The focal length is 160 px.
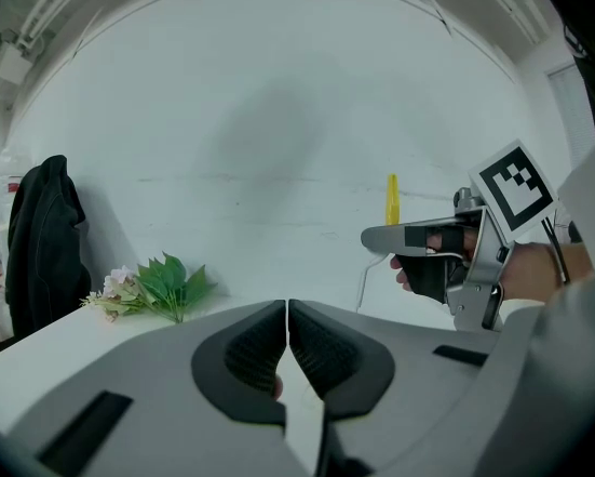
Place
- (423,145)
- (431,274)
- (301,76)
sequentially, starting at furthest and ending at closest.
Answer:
(423,145)
(301,76)
(431,274)

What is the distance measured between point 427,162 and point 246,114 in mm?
551

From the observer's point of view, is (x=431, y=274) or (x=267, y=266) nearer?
(x=431, y=274)

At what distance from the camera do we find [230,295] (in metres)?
0.438

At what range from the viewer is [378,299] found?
46.9 centimetres

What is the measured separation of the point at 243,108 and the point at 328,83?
0.253 meters

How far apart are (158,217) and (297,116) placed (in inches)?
19.36

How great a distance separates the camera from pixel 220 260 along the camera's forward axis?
1.370ft

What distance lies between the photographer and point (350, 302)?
1.521 feet

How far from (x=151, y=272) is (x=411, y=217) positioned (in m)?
0.709

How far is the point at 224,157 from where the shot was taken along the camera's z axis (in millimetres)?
366

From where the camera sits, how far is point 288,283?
1.443 feet

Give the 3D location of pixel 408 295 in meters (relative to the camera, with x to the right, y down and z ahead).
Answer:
(0.364, 0.194, 0.476)

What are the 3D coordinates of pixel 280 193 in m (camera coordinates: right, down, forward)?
(-0.043, -0.113, 0.392)

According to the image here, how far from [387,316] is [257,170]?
59.2cm

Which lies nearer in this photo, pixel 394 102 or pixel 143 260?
pixel 394 102

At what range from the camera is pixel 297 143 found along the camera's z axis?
0.370 meters

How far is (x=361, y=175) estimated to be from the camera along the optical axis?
0.396 meters

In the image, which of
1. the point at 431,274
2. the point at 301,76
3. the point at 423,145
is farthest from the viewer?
the point at 423,145

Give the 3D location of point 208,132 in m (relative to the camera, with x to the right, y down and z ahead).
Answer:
(-0.238, -0.283, 0.349)

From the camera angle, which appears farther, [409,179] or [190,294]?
[409,179]

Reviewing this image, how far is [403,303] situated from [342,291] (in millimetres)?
230

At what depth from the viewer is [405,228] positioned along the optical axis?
5.82 inches
